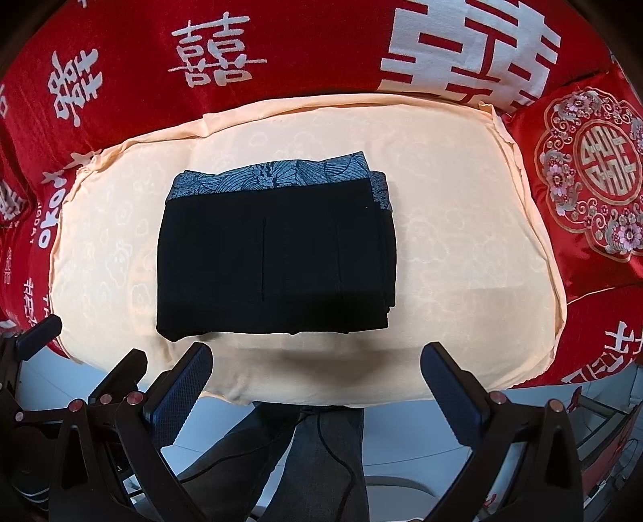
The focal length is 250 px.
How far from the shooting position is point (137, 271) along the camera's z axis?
1.176 feet

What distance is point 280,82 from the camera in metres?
0.35

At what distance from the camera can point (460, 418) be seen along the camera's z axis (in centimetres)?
6.6

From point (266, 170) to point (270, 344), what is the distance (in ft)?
0.77

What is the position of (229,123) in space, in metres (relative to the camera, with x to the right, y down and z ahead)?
(-0.177, -0.272, 0.407)

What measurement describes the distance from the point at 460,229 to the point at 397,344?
0.665 feet

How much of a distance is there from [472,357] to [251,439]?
1.515 feet

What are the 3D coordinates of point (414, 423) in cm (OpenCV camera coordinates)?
(37.6, 64.0, 77.8)

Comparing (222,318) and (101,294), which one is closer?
(222,318)

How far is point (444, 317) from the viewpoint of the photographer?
0.32 m

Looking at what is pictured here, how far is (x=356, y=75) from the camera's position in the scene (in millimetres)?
340

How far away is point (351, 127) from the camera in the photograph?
38.4 cm

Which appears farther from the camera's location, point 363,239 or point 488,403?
point 363,239

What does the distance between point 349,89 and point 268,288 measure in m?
0.38

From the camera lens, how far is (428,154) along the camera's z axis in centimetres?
37.0

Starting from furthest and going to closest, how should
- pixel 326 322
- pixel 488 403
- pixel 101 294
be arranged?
pixel 101 294
pixel 326 322
pixel 488 403

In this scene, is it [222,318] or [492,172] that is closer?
[222,318]

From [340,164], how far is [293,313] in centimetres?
17.9

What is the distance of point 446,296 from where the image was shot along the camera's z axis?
32.8cm

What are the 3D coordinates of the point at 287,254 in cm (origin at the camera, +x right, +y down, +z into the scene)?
(-3.6, -0.7, 26.4)

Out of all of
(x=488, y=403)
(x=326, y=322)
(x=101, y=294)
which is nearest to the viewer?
(x=488, y=403)

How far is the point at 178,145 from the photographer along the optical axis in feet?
1.35

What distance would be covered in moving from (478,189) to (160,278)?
19.96 inches
